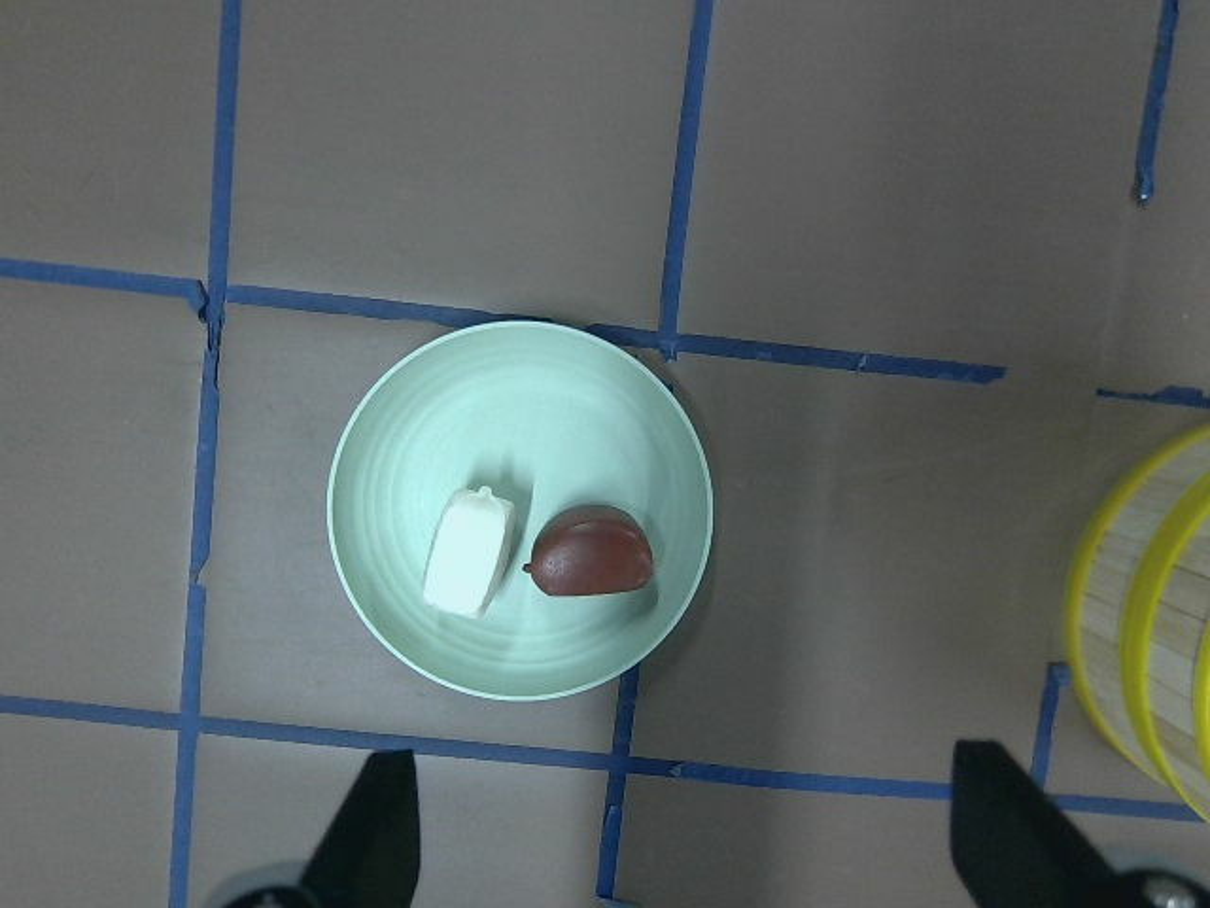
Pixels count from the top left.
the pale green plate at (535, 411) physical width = 20.0 cm
